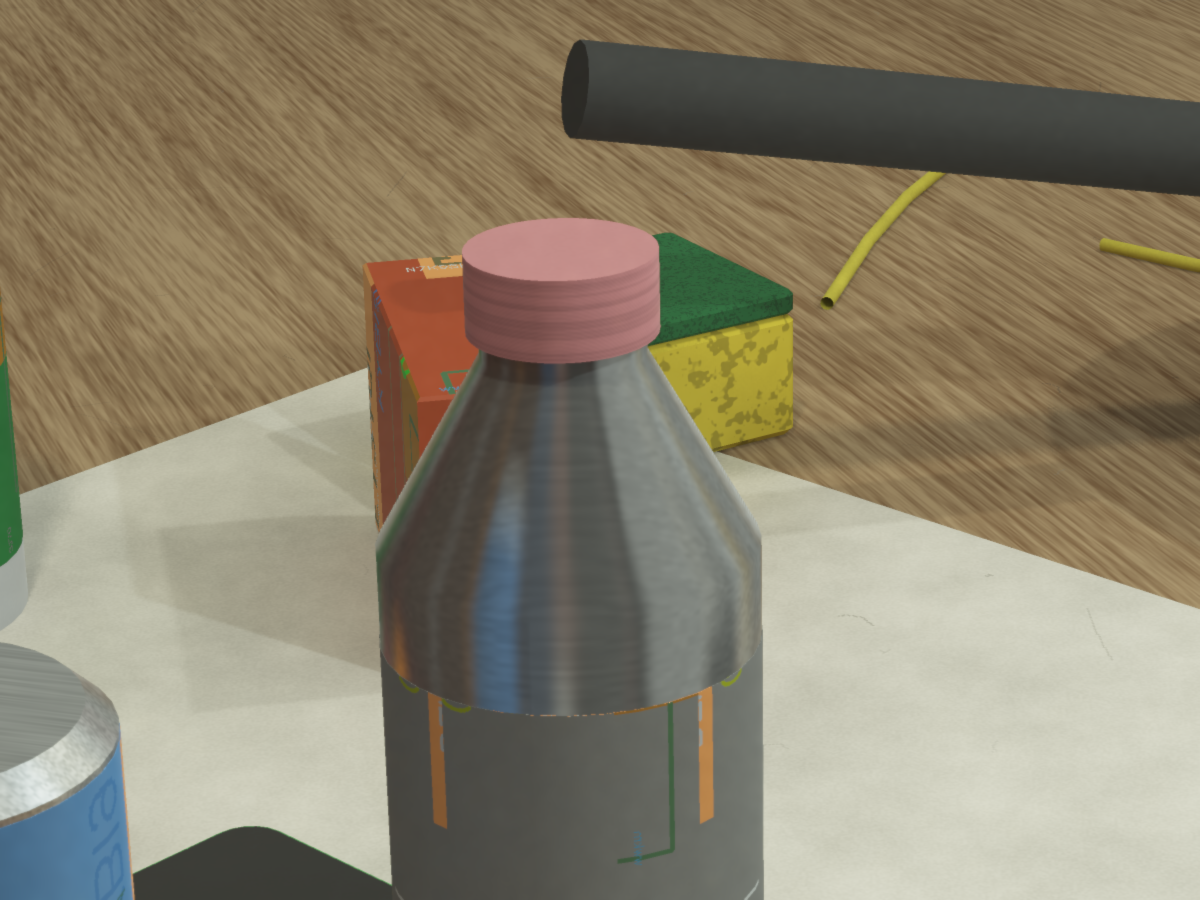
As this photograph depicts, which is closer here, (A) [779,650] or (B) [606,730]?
(B) [606,730]

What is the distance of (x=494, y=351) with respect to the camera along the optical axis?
0.51 metres

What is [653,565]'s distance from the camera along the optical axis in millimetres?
513

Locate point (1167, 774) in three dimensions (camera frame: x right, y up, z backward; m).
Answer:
(0.116, -0.066, -0.697)

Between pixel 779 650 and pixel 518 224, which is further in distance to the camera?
pixel 779 650

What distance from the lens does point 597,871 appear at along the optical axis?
1.724 ft

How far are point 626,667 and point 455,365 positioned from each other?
0.23m

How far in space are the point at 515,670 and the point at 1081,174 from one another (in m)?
0.32

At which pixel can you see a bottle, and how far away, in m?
(570,604), 0.510 m

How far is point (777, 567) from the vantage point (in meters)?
0.80

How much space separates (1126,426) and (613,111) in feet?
0.63

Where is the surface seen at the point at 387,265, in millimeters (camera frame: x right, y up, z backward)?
(-50, 43, -797)

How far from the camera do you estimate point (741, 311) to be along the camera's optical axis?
852mm

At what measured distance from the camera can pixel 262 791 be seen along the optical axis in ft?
2.29

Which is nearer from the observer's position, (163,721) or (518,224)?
(518,224)

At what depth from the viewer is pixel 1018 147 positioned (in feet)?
2.56

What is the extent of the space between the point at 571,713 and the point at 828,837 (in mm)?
171

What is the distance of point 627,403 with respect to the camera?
516 millimetres
